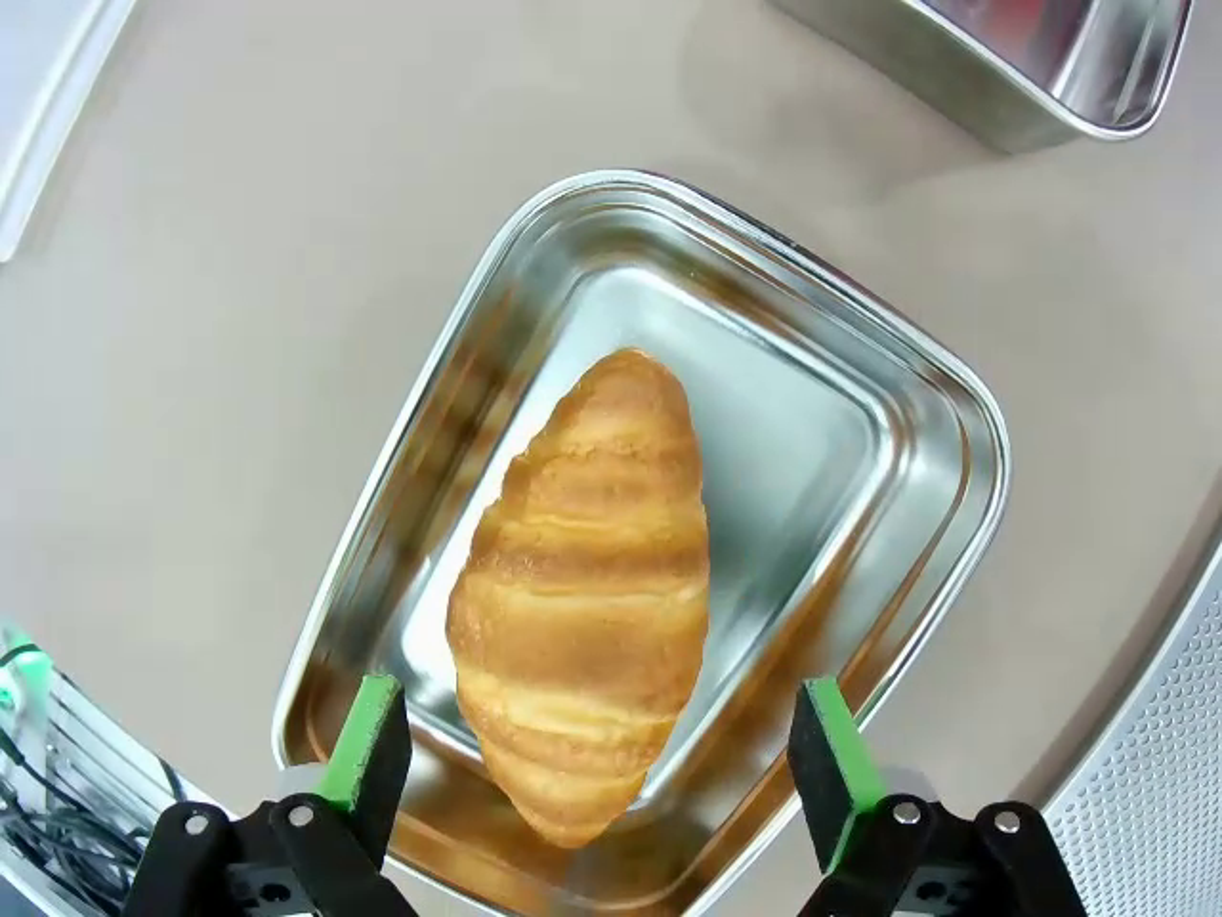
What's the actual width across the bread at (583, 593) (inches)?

Approximately 2.5in

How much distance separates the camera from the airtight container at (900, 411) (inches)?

Approximately 7.0in

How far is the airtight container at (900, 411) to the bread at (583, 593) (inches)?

Approximately 3.9in

